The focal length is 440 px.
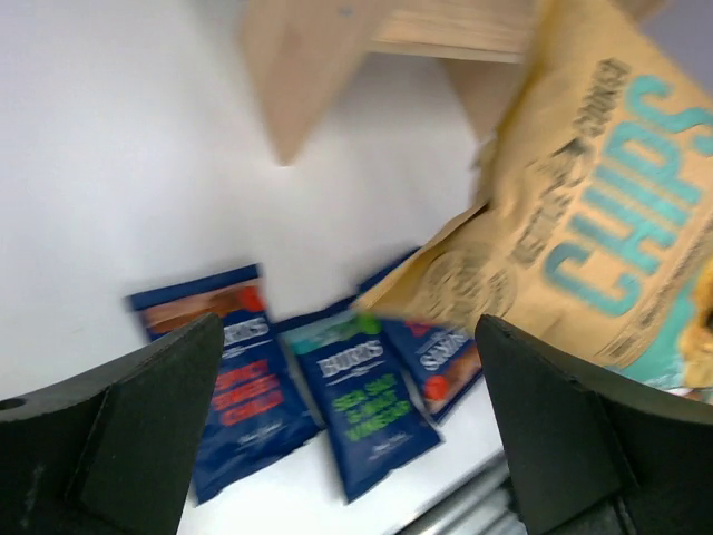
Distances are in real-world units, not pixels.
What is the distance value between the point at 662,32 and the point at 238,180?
651 millimetres

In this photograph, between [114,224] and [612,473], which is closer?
[612,473]

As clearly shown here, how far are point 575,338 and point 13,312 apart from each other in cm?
43.2

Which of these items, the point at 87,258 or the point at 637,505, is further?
the point at 87,258

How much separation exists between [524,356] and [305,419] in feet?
1.188

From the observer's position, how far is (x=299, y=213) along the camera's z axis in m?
0.540

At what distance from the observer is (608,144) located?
201 mm

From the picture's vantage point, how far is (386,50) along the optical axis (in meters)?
0.401

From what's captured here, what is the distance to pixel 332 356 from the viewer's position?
1.528 ft

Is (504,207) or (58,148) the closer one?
(504,207)

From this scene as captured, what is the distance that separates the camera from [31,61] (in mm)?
447

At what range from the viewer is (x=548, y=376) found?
9.7cm

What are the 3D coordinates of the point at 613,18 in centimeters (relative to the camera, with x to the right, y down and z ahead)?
(12.4, -12.3, 20.9)

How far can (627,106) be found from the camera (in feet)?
0.662

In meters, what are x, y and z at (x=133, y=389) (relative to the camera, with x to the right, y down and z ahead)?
(-0.047, 0.024, 0.089)

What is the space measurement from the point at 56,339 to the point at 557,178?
41.1 centimetres

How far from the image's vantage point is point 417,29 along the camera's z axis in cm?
41.7

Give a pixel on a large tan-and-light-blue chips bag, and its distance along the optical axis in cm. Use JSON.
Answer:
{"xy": [591, 212], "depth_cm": 20.2}
